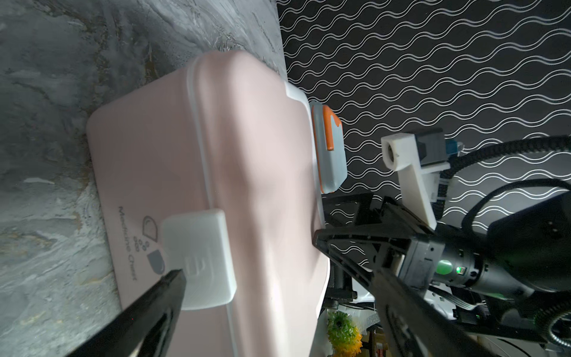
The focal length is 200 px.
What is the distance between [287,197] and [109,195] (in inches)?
5.51

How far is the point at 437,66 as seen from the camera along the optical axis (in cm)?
53.3

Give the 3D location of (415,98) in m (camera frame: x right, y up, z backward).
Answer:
(0.378, 0.187, -0.560)

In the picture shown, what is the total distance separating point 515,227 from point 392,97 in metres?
0.494

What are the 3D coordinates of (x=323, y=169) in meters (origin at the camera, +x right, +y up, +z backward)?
(0.075, 0.000, -0.356)

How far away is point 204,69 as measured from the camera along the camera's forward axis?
0.360 ft

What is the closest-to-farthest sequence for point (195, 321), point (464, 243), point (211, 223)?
point (211, 223), point (195, 321), point (464, 243)

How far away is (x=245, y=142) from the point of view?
0.369 ft

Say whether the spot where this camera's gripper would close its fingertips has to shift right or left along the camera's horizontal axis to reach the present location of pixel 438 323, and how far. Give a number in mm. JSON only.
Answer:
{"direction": "right", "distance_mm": 49}

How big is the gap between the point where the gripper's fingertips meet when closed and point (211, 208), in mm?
55

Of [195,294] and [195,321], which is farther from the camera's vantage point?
[195,321]

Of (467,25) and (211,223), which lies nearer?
(211,223)

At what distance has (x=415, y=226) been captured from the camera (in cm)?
17.4

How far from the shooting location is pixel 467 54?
50.7cm

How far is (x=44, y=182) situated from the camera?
0.139 meters

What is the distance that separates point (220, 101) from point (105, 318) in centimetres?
19.3

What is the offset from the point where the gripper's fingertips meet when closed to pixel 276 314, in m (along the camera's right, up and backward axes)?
(-0.003, -0.031, -0.025)

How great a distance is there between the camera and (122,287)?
165 millimetres

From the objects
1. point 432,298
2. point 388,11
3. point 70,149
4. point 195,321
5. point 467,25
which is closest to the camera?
point 195,321

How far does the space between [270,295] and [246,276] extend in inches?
0.71

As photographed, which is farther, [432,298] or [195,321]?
[432,298]

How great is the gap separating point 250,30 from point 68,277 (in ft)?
1.586

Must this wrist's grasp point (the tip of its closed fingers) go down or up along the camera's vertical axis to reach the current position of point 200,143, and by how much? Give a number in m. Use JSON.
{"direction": "up", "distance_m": 0.064}

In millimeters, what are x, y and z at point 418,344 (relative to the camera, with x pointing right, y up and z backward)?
(53, -63, -77)

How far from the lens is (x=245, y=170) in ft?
0.370

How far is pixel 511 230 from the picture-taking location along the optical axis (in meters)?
0.172

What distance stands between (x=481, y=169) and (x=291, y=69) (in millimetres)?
611
